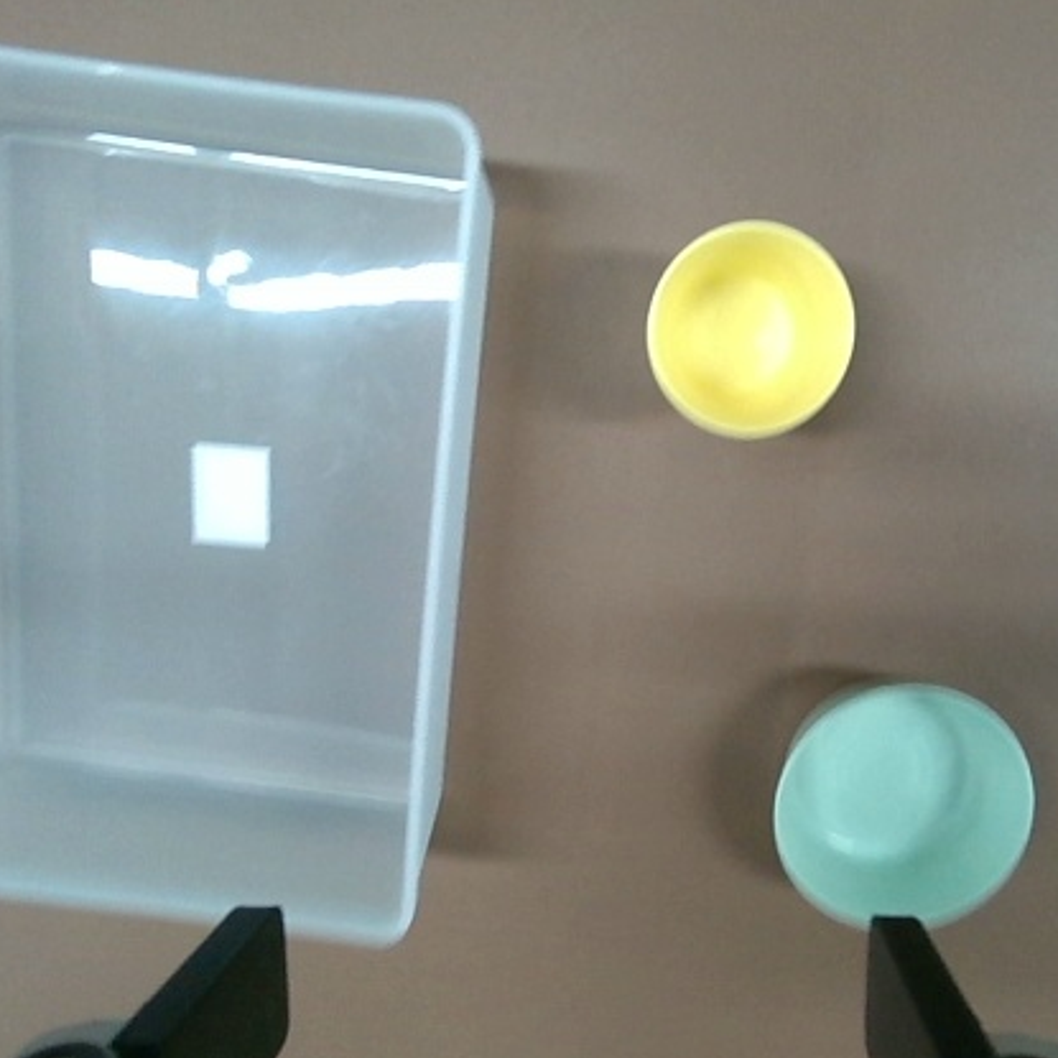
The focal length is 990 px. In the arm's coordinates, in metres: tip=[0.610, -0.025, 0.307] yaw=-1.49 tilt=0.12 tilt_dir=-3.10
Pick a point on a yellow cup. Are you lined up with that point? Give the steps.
Yellow cup: at (753, 304)
Where the gripper would land: (621, 593)
Error right in the picture ≈ 0.062 m
Error up in the picture ≈ 0.132 m
Picture right, in the arm's axes = (cos(yaw), sin(yaw)) = (cos(-1.49), sin(-1.49)) = (0.081, -0.997)
Picture up, in the arm's axes = (-sin(yaw), cos(yaw)) = (0.997, 0.081)
Move = error right · picture right + error up · picture up = 0.062 · (0.081, -0.997) + 0.132 · (0.997, 0.081) = (0.137, -0.051) m
Target = tip + move = (0.610, -0.025) + (0.137, -0.051) = (0.747, -0.076) m
Length of the move = √(0.137² + (-0.051)²) = 0.146 m
Lined up (within 0.02 m)? 0.146 ≥ 0.02, so no
